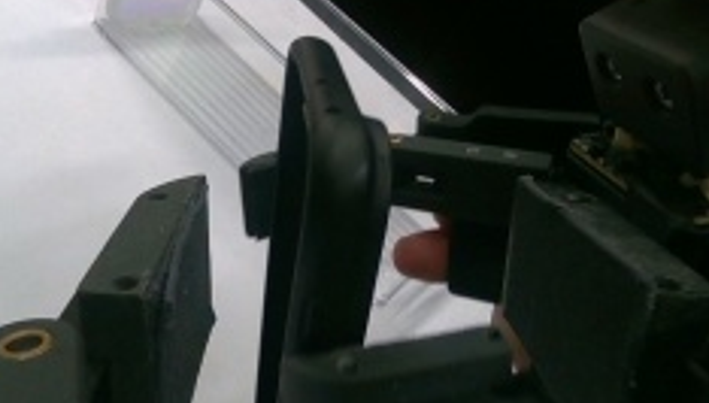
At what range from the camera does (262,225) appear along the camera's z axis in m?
0.193

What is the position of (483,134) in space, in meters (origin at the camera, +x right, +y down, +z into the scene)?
(0.038, -0.020, 0.205)

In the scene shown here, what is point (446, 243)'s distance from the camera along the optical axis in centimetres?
19.7

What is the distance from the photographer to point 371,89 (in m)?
0.521

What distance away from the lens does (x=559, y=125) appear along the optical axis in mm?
198

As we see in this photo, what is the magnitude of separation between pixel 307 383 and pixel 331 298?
0.048ft

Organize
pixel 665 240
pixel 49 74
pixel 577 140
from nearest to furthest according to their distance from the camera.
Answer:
1. pixel 665 240
2. pixel 577 140
3. pixel 49 74

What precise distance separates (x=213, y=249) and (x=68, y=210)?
2.79 inches

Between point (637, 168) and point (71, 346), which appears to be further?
point (637, 168)

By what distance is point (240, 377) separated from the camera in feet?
0.887

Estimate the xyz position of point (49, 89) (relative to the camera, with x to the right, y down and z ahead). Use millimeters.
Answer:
(-160, -59, 332)

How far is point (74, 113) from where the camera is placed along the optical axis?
1.077 ft

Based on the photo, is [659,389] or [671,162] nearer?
[659,389]

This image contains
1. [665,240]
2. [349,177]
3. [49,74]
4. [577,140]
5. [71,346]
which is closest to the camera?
[71,346]

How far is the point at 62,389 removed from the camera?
6.2cm

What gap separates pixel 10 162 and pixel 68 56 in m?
0.098

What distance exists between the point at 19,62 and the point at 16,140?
6.3 cm

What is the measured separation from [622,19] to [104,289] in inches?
5.34

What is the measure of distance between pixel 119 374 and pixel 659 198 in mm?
128

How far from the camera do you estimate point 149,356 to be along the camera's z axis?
7.7 centimetres

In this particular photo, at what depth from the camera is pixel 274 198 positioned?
0.614ft

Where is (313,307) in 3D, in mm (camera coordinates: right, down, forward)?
(-7, 18, 113)
